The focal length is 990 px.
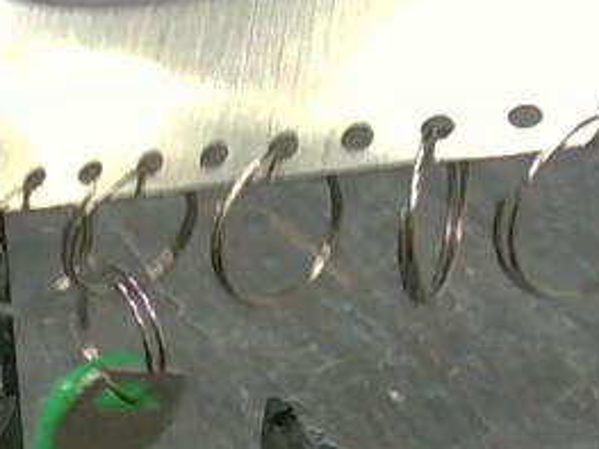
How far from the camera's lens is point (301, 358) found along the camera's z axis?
0.446 m

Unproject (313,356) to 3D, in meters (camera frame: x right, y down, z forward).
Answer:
(0.005, 0.060, 0.447)

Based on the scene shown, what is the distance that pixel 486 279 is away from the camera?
20.09 inches

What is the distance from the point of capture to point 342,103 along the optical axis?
0.129 metres

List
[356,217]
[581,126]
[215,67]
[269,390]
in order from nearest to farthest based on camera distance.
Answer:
[581,126]
[215,67]
[269,390]
[356,217]

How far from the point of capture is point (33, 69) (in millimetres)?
154

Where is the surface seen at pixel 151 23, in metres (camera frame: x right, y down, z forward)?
(-0.023, -0.030, 0.149)

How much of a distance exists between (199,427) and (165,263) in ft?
0.319

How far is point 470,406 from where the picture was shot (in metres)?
0.430

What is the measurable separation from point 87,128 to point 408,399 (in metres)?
0.310

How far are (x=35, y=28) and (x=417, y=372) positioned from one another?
31.8cm

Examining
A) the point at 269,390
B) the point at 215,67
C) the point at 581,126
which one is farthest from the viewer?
the point at 269,390

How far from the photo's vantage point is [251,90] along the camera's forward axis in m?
0.135

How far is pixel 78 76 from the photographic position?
0.489ft

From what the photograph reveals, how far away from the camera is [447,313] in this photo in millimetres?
483

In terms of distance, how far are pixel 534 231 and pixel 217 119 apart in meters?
0.436

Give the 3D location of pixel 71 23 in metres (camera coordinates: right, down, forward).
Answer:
(-0.036, -0.032, 0.155)

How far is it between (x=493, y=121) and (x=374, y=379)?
0.329 m

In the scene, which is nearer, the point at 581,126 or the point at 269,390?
the point at 581,126

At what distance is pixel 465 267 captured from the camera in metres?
0.517

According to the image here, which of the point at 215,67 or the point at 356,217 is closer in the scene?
the point at 215,67

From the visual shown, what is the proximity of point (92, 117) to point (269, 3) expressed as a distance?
0.030 m

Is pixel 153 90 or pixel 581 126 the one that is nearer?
pixel 581 126
